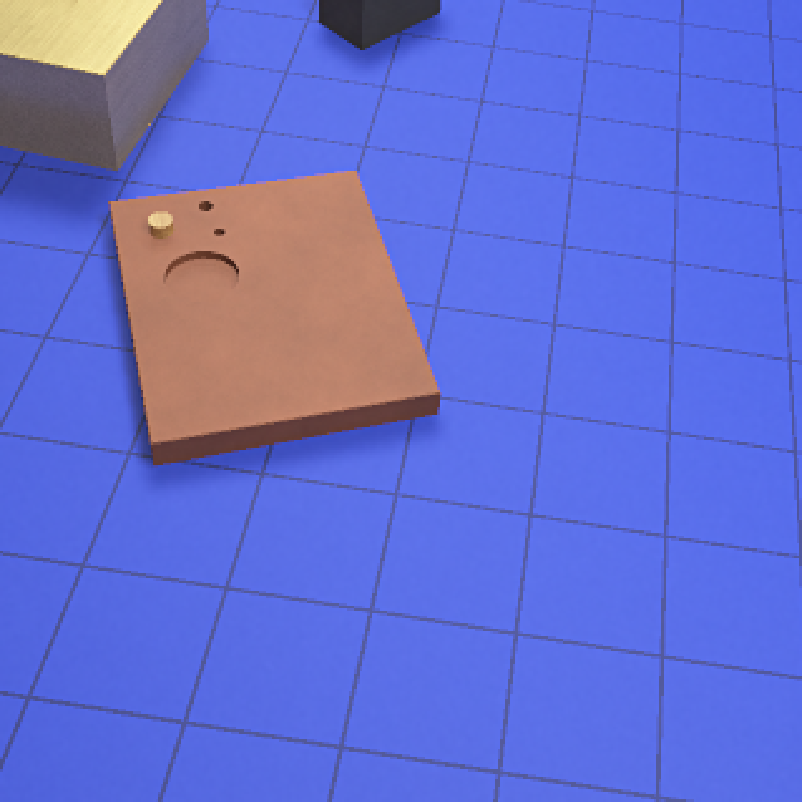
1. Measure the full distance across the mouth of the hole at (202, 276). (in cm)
3.4 cm
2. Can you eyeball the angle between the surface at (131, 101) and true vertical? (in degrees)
0°
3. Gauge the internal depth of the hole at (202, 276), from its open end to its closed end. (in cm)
0.4 cm
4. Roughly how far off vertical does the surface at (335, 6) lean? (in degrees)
0°
